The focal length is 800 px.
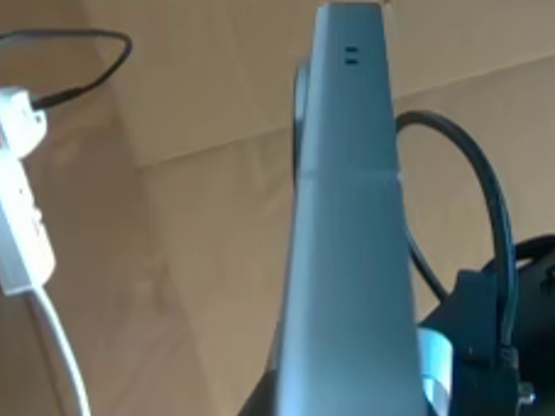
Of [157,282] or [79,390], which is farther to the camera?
[157,282]

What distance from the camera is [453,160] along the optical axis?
3.289ft

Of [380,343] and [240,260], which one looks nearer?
[380,343]

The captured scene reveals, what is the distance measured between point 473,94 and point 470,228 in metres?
0.175

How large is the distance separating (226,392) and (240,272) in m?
0.173

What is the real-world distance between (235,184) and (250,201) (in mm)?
30

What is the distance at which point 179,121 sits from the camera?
1030mm

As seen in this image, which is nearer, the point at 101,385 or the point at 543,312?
the point at 543,312

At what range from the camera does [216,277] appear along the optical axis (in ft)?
3.554

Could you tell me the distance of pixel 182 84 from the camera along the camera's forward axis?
3.333 feet

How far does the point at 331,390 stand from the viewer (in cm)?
6.8

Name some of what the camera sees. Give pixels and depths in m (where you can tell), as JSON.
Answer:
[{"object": "phone", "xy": [350, 258], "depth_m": 0.081}, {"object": "white cord", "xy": [84, 407]}, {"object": "socket", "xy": [3, 184], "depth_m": 0.604}]

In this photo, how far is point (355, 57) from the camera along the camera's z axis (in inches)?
4.68

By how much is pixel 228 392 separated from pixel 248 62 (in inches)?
17.83

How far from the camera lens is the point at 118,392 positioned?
79.7cm

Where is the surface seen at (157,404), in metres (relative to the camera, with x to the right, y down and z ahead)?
(-0.129, 0.213, 0.901)

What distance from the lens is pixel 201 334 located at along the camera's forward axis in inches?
43.52

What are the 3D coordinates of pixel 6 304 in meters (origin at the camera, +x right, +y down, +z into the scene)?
(-0.203, 0.071, 0.621)
